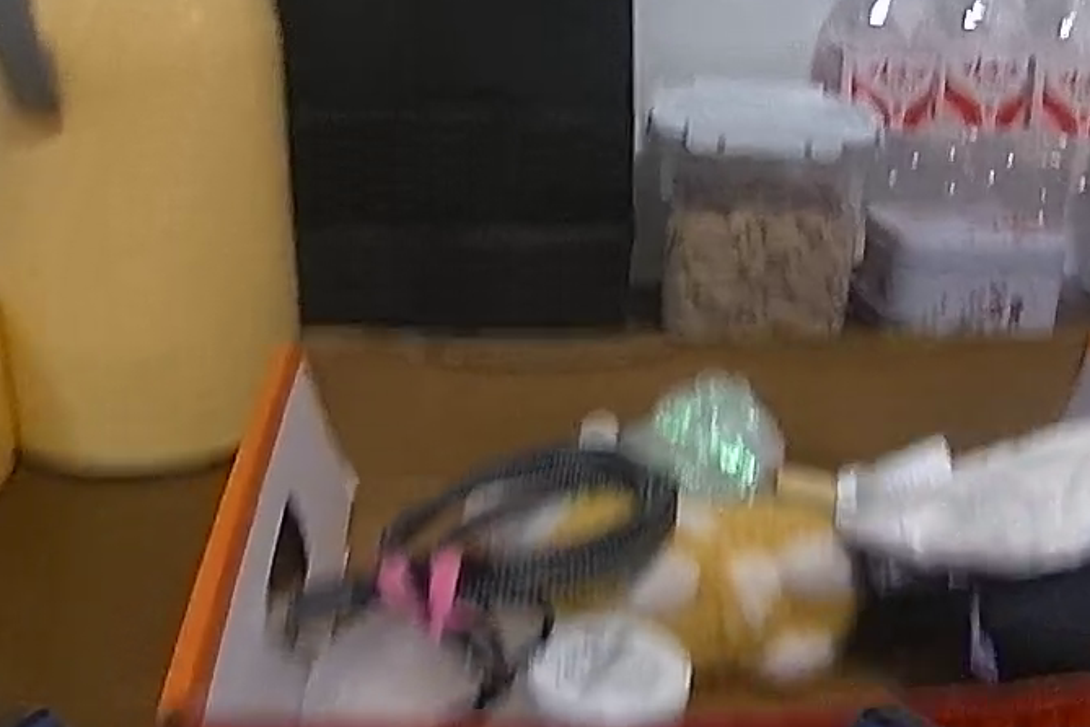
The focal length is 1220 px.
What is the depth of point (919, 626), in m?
0.349
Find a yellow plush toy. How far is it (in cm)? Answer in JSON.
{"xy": [753, 592], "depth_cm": 34.7}
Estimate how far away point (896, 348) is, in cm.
45.5
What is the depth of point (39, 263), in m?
0.478
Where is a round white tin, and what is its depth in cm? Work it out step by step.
Position in the image: (606, 674)
Edges: (525, 674), (691, 674)
Span in the image = 691 − 525 = 166 px
Actual span ≈ 4.1 cm
Distance = focal length × actual span ÷ span in the image = 1220 × 4.1 ÷ 166 = 30.1 cm
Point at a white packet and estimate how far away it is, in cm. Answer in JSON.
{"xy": [1038, 486], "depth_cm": 30.8}
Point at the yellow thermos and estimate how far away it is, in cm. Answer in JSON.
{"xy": [126, 144], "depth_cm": 46.0}
